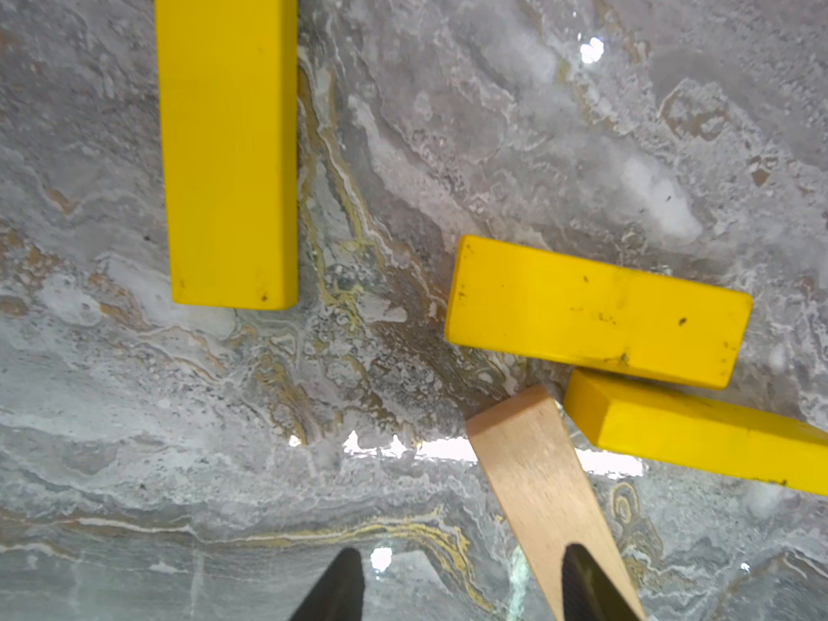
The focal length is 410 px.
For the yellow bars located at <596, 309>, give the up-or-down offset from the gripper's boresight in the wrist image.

4.0 centimetres up

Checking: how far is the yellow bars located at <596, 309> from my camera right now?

12.0 centimetres

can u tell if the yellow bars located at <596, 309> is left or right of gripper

right

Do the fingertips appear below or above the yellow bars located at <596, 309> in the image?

below

